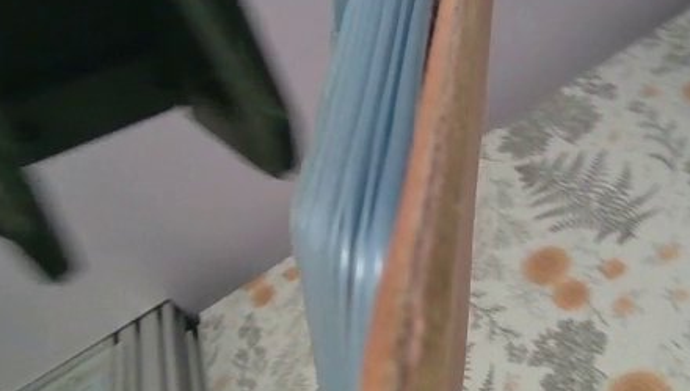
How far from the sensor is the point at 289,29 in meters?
0.66

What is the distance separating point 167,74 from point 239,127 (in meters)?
0.05

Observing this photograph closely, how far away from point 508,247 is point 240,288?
304mm

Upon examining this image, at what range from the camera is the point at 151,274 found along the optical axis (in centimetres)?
76.6

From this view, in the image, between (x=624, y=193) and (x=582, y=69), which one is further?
(x=582, y=69)

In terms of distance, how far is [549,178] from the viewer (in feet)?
2.08

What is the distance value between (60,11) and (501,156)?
0.58 meters

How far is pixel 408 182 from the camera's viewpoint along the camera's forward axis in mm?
67

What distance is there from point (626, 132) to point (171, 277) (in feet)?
1.67

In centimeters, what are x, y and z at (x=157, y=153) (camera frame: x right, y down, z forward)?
(-18.8, -4.2, 69.1)

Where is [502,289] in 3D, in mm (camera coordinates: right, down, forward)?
(135, 81, 567)

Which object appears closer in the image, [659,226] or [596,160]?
[659,226]

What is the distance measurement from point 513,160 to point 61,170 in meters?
0.45

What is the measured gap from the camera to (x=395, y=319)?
6.3 centimetres

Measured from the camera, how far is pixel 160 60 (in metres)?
0.18

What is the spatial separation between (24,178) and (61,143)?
7.5 cm

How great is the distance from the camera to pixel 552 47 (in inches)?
29.20

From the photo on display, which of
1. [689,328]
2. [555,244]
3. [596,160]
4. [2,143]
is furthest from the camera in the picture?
[596,160]

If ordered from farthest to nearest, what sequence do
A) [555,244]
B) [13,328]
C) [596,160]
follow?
1. [13,328]
2. [596,160]
3. [555,244]

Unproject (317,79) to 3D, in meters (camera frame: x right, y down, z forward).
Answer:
(-0.027, -0.118, 0.692)

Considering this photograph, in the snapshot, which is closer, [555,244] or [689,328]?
[689,328]

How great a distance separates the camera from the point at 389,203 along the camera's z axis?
67mm

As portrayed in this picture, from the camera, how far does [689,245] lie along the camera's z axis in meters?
0.51
